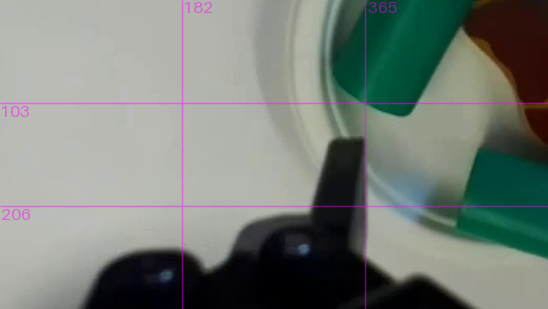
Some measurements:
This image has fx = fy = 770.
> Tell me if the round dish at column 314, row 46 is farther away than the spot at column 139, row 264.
yes
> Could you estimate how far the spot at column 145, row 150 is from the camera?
around 27.2 centimeters
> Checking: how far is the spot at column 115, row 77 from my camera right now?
around 26.2 centimeters
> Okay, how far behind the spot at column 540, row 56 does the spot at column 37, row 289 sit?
around 6.0 centimeters
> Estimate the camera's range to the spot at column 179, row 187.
around 27.7 centimeters
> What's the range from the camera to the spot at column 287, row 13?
around 24.9 centimeters
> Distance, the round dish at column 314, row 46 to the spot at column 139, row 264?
around 13.7 centimeters
